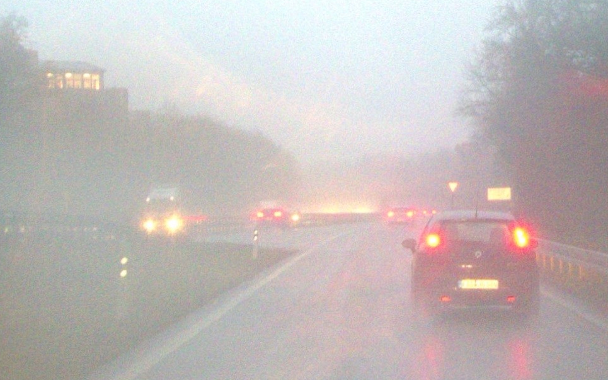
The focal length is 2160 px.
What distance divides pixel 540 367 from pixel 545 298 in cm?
87

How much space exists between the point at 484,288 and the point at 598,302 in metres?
1.45

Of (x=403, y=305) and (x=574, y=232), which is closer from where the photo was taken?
(x=403, y=305)

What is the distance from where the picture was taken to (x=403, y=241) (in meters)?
27.3

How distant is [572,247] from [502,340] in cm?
319

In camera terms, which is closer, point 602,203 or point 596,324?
point 596,324

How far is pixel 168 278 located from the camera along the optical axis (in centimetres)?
2729

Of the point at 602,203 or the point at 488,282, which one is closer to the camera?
the point at 488,282

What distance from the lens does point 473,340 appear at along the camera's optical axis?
2730 cm

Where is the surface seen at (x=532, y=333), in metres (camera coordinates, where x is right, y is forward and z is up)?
(2.89, 27.21, -1.80)

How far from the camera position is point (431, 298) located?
27234 mm

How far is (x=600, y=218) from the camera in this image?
29.8m

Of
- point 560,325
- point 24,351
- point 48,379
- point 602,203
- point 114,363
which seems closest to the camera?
point 48,379

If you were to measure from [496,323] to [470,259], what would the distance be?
0.87 meters

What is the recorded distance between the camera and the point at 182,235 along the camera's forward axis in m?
27.4

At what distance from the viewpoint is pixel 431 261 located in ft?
89.5

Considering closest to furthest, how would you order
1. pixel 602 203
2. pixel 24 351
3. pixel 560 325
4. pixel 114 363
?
1. pixel 114 363
2. pixel 24 351
3. pixel 560 325
4. pixel 602 203

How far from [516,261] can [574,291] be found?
0.82 metres

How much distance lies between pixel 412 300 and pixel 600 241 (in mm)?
3681

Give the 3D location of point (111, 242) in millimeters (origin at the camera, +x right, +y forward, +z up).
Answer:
(-2426, 27332, -654)

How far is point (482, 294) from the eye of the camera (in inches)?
1075

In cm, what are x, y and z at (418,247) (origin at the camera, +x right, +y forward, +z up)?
(144, 2736, -72)

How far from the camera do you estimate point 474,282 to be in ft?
89.5
